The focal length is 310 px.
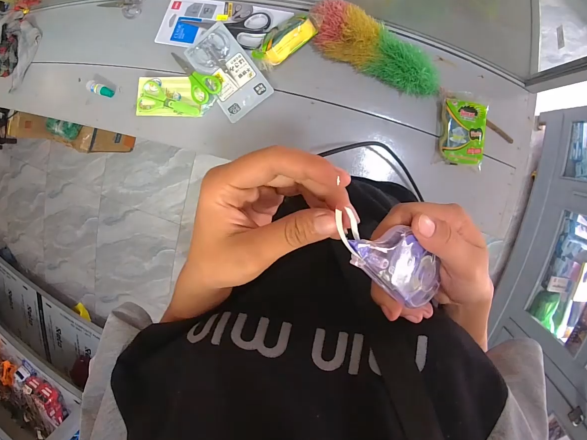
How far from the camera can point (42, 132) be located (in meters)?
0.94

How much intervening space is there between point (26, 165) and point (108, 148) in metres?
1.17

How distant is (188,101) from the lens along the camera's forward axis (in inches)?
19.30

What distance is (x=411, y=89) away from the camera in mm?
427

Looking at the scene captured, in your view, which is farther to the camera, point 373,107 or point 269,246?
point 373,107

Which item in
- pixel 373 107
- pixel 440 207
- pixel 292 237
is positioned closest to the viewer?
pixel 292 237

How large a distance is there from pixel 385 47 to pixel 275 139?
0.24 m

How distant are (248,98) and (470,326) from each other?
1.483 feet

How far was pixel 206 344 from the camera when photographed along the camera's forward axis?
0.651ft

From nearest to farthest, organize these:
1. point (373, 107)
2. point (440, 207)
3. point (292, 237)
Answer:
point (292, 237)
point (440, 207)
point (373, 107)

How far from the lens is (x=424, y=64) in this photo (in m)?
0.41

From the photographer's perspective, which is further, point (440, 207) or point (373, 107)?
point (373, 107)

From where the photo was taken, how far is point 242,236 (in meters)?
0.16

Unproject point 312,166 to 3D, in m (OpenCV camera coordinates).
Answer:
(0.009, -0.024, 0.138)

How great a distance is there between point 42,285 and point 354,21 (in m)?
2.33

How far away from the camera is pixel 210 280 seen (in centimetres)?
17.5

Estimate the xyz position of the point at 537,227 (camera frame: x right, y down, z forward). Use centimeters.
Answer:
(109.2, 5.3, 105.0)

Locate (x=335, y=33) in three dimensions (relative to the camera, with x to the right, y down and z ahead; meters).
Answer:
(0.066, -0.277, 0.395)

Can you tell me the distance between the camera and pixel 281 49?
1.288ft

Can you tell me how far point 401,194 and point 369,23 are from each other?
0.27 m

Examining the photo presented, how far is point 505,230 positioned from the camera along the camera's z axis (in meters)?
0.49

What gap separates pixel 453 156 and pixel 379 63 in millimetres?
191
